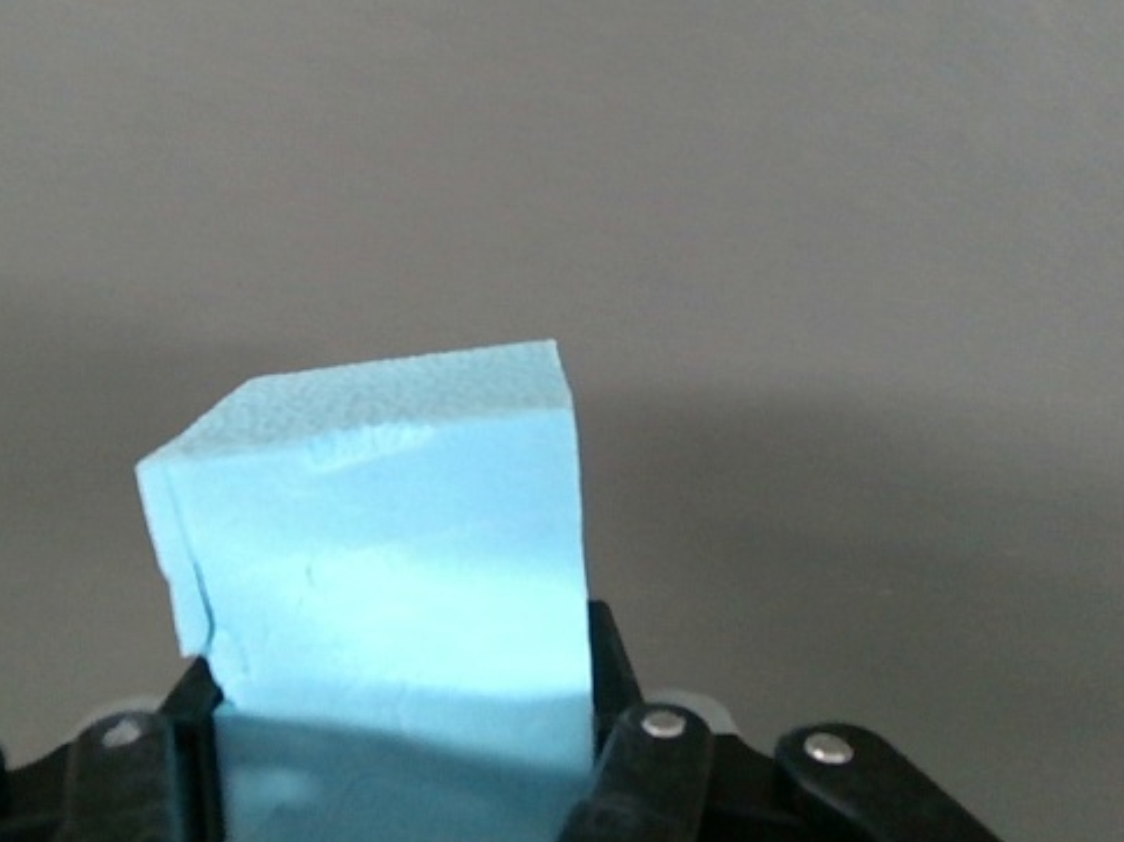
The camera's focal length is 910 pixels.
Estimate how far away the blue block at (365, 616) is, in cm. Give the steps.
Real size ≈ 5.6 cm
Endpoints: (179, 640), (586, 589)
Apparent size = √((586 − 179)² + (640 − 589)²) = 410 px
Depth = focal length × real size ÷ apparent size = 910 × 5.6 ÷ 410 = 12.4 cm
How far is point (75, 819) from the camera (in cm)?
9.3
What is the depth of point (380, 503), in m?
0.122
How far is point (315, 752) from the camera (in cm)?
12.4
